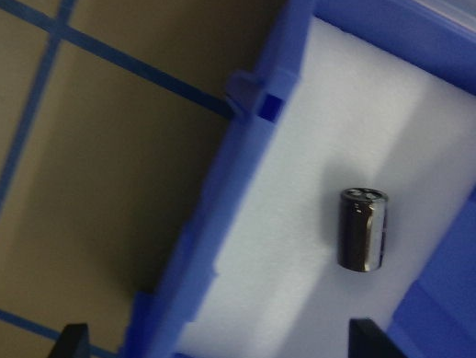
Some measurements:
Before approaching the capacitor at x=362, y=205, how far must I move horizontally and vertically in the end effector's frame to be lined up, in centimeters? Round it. 12 centimeters to the right, then 2 centimeters up.
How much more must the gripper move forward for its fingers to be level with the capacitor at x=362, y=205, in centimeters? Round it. 15 centimeters.
